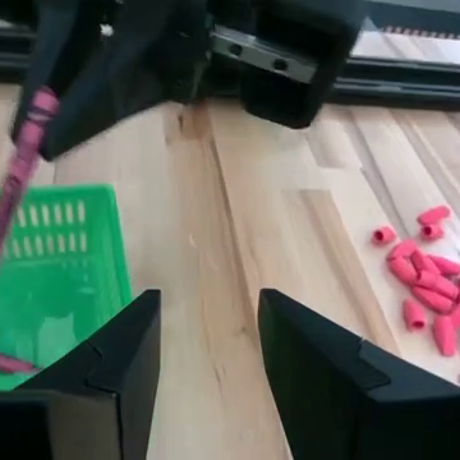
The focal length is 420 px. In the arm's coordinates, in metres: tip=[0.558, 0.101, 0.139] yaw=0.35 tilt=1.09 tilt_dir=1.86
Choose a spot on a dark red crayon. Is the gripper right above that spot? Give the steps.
Dark red crayon: pixel (4, 210)
Spot straight below the gripper: (166, 448)
Offset right in the image ≈ -0.071 m
Offset up in the image ≈ 0.045 m
Image right, in the arm's axes = (cos(yaw), sin(yaw)) = (cos(0.35), sin(0.35)) = (0.939, 0.343)
Image up, in the arm's axes = (-sin(yaw), cos(yaw)) = (-0.343, 0.939)
Move = offset right · image right + offset up · image up = -0.071 · (0.939, 0.343) + 0.045 · (-0.343, 0.939) = (-0.082, 0.018) m
Goal = tip + move = (0.558, 0.101) + (-0.082, 0.018) = (0.476, 0.119) m
Length of the move = √((-0.082)² + 0.018²) = 0.084 m
Lined up (within 0.02 m)? 0.084 ≥ 0.02, so no
